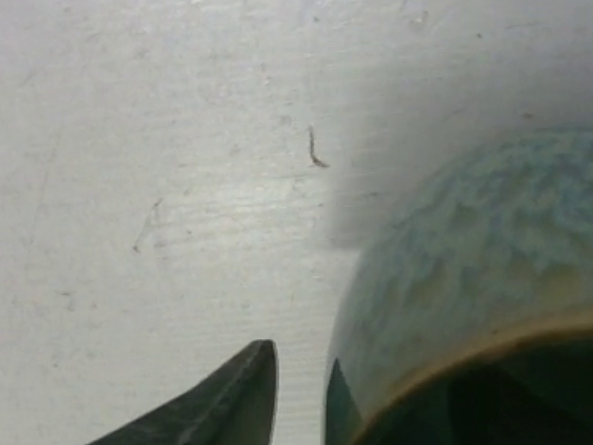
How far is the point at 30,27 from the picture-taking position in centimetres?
17.2

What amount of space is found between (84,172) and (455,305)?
0.432 ft

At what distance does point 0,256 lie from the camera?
0.208 m

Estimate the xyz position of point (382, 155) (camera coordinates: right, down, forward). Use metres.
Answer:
(0.022, -0.017, 0.160)

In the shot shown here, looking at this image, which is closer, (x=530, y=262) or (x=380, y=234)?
(x=530, y=262)

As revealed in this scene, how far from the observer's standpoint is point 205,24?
0.159 metres

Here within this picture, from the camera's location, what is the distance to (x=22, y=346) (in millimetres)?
224

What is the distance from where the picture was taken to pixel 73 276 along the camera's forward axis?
0.668 ft

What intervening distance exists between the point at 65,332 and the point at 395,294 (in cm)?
15.1

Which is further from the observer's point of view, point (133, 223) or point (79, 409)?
point (79, 409)

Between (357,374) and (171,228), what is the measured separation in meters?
0.103

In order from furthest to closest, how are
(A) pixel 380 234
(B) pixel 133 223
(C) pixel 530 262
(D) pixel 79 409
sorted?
(D) pixel 79 409 → (B) pixel 133 223 → (A) pixel 380 234 → (C) pixel 530 262

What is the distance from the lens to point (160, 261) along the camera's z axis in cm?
19.3

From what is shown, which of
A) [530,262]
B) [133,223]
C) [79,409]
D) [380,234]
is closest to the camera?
[530,262]

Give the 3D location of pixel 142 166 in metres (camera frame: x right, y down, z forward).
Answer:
(-0.042, -0.015, 0.180)

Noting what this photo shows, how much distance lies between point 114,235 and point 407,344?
4.97 inches

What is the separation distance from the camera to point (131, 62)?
16.8 centimetres

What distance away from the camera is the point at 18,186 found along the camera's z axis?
194 mm

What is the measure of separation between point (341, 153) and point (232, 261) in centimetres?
4.8

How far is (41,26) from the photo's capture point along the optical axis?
0.559 feet

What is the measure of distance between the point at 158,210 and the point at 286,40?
0.205ft

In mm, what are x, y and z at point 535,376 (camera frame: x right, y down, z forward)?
(64, 41, 157)

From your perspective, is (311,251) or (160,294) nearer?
(311,251)
